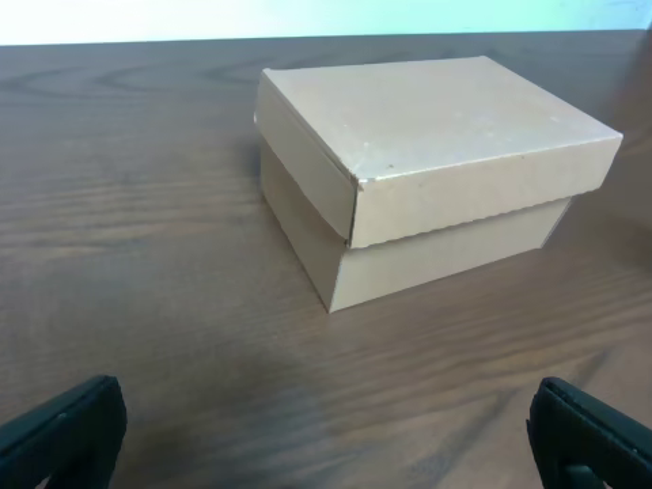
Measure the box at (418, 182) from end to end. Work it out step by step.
True size ≈ 23.8 cm
Opposite edges: (264, 192), (605, 172)
Apparent size = √((605 - 264)² + (192 - 172)²) = 342 px
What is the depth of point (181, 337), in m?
0.255
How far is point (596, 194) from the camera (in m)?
0.421
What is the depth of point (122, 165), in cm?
36.1
